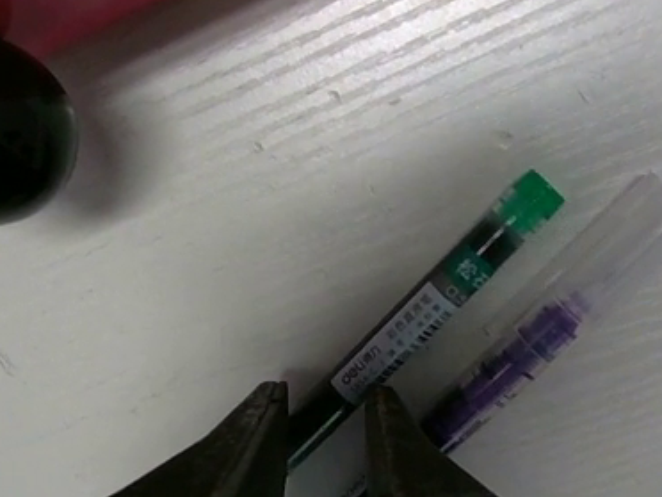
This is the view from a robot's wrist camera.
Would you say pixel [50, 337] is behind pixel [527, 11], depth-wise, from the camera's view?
Yes

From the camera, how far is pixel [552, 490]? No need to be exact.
Around 15 cm

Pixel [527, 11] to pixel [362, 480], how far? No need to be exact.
Around 10 cm

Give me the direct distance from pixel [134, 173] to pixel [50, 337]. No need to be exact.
Around 4 cm

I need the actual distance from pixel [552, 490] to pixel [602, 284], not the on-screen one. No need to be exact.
Around 5 cm

